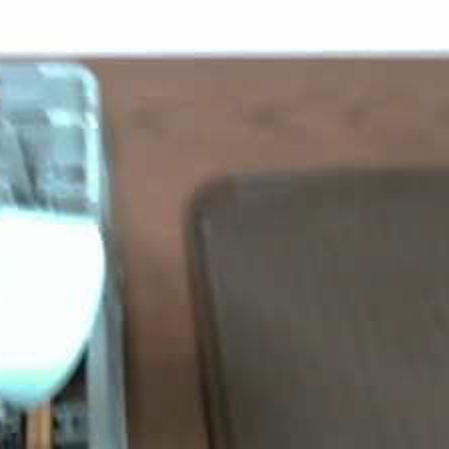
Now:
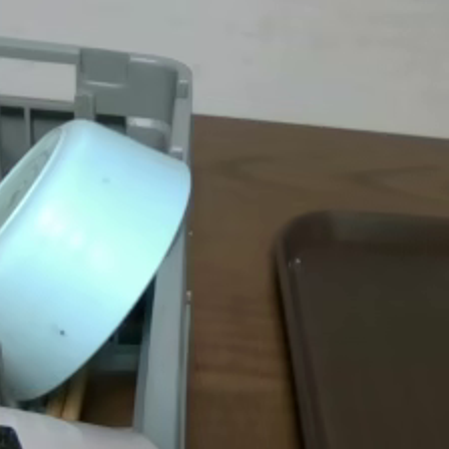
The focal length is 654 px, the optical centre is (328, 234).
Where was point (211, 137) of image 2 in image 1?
[123, 84]
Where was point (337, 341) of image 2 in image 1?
[238, 301]
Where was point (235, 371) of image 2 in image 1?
[161, 337]
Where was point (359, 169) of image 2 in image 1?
[262, 106]
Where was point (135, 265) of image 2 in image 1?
[73, 338]
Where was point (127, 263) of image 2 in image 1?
[67, 338]
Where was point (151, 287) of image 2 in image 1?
[87, 346]
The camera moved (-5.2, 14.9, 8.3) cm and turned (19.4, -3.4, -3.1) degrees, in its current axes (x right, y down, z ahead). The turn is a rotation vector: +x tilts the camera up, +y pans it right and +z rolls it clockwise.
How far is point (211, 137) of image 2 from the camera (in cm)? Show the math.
Match in image 1: (123, 84)
Lens distortion: small
Corrected for the turn = (123, 84) rotated by (-19.4, 3.4, 3.1) degrees = (171, 299)
Parallax in y = 299 - 137 = 162 px
Pixels from centre = 299 - 234 = 65 px
Depth = (focal length * move down - pixels from centre * move ahead) / parallax = (654 * 14.9 - 65 * 8.3) / 162 = (9744.6 - 539.5) / 162 = 9205.1 / 162 = 56.8 cm
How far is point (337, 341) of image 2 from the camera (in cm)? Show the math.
Match in image 1: (238, 301)
Lens distortion: small
Corrected for the turn = (238, 301) rotated by (-19.4, 3.4, 3.1) degrees = (261, 536)
Parallax in y = 536 - 341 = 195 px
Pixels from centre = 536 - 234 = 302 px
Depth = (focal length * move down - pixels from centre * move ahead) / parallax = (654 * 14.9 - 302 * 8.3) / 195 = (9744.6 - 2506.6) / 195 = 7238 / 195 = 37.1 cm
